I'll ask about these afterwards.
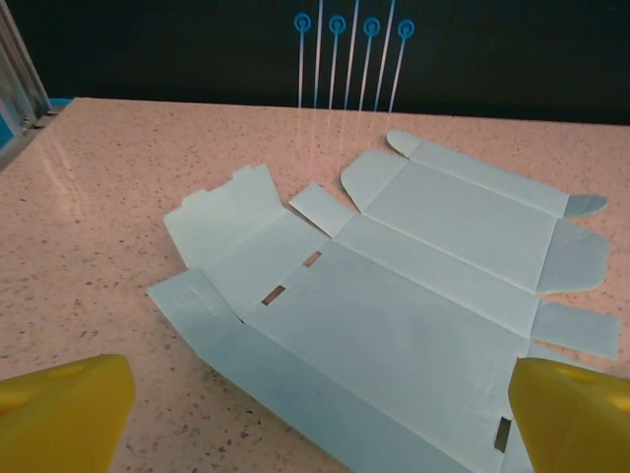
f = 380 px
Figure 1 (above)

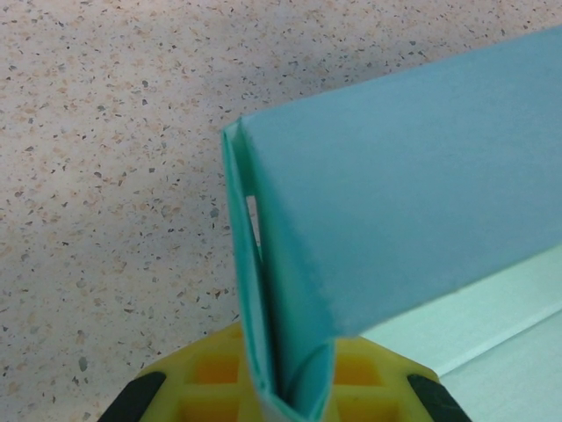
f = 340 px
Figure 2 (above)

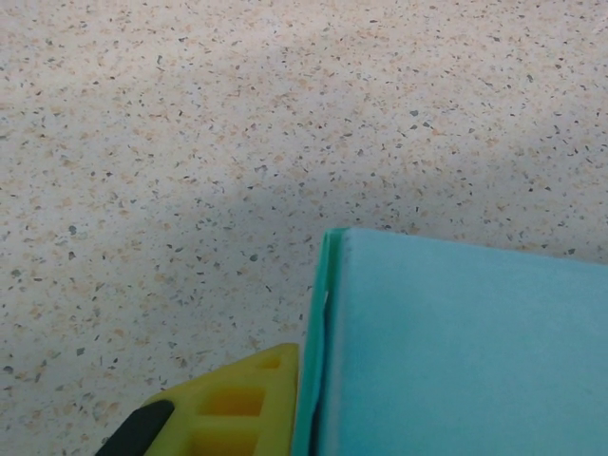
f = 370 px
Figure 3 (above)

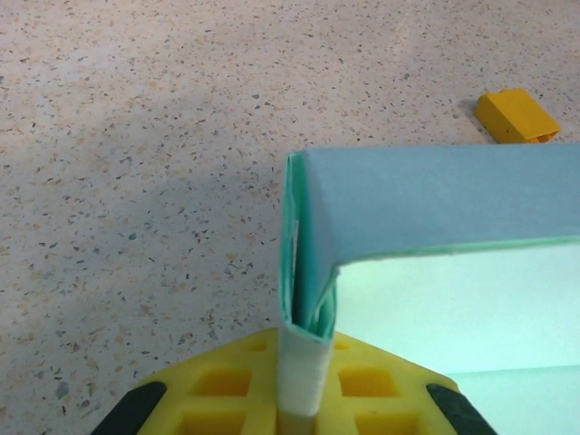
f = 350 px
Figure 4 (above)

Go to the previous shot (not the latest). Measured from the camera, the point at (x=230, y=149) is 17.7 cm away.
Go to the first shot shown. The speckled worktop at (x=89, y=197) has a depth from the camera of 31.5 cm.
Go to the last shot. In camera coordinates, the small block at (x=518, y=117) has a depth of 21.4 cm.
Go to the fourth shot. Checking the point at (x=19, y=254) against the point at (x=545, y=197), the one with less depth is the point at (x=545, y=197).
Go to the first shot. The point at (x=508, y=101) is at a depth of 46.5 cm.
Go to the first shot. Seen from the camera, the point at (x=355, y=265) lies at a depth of 27.9 cm.
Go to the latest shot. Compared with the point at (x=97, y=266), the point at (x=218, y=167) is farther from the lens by 3.5 cm.
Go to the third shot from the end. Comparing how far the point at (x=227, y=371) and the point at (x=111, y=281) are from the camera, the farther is the point at (x=111, y=281).
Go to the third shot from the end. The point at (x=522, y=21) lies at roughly 24.3 cm from the camera.
